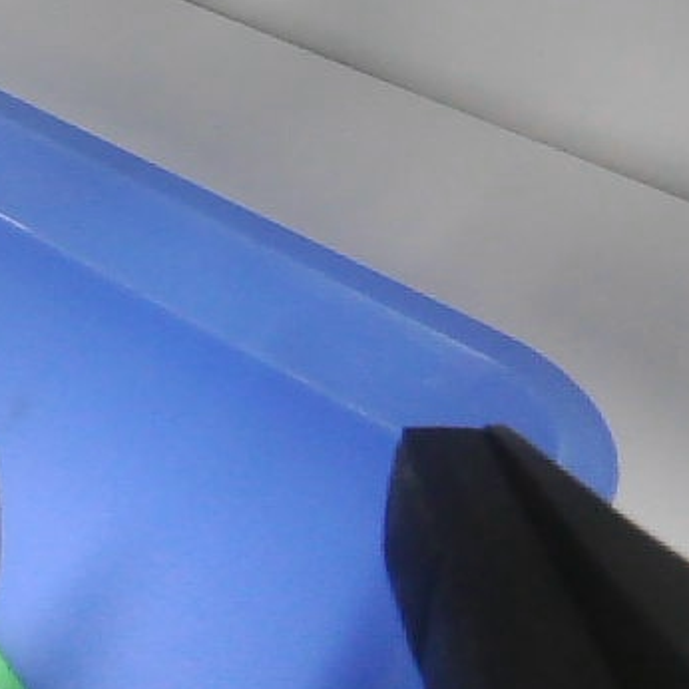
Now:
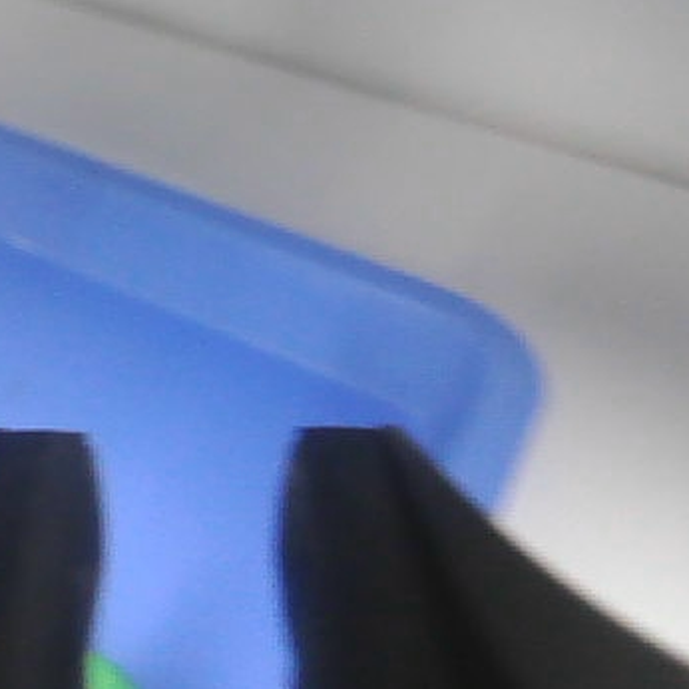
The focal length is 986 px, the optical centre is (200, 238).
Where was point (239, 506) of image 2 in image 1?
[265, 562]
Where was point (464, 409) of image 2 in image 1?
hidden
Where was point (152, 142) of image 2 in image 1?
[182, 126]
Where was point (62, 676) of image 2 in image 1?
on the gripper
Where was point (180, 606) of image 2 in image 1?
[195, 681]
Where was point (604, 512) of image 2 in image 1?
hidden
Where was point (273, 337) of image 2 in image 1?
[309, 363]
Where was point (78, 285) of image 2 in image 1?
[96, 286]
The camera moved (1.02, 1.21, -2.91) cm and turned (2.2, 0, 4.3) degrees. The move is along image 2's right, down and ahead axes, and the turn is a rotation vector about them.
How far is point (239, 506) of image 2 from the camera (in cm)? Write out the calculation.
Same point in image 1: (265, 562)
Lens distortion: small
With the camera's turn undone = (265, 562) rotated by (-2.2, 0, -4.3) degrees = (292, 599)
Parallax in y = 599 − 506 = 93 px
Pixels from centre = 599 − 238 = 361 px
Depth = (focal length × move down − pixels from centre × move ahead) ÷ parallax = (986 × 1.21 − 361 × (-2.91)) ÷ 93 = (1193.06 − (-1050.51)) ÷ 93 = 2243.57 ÷ 93 = 24.1 cm
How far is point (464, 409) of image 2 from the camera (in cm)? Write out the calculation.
Same point in image 1: hidden, so can't triangulate
Depth ≈ 25.8 cm
